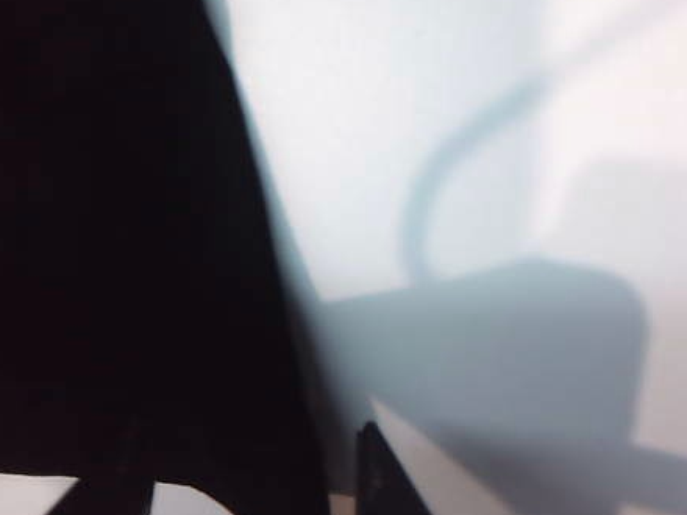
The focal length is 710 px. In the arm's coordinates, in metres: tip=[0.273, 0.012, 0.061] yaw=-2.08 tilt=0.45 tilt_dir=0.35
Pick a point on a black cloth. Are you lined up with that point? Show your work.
Black cloth: at (50, 292)
Going straight down, the gripper lands at: (345, 334)
Offset right in the picture ≈ -0.064 m
Offset up in the picture ≈ -0.001 m
Picture right, in the arm's axes = (cos(yaw), sin(yaw)) = (cos(-2.08), sin(-2.08)) = (-0.487, -0.873)
Picture up, in the arm's axes = (-sin(yaw), cos(yaw)) = (0.873, -0.487)
Move = offset right × picture right + offset up × picture up = -0.064 × (-0.487, -0.873) + (-0.001) × (0.873, -0.487) = (0.030, 0.056) m
New position = tip + move = (0.273, 0.012) + (0.030, 0.056) = (0.303, 0.068) m
Distance to move = √(0.030² + 0.056²) = 0.064 m
Lined up (within 0.02 m)? 0.064 ≥ 0.02, so no
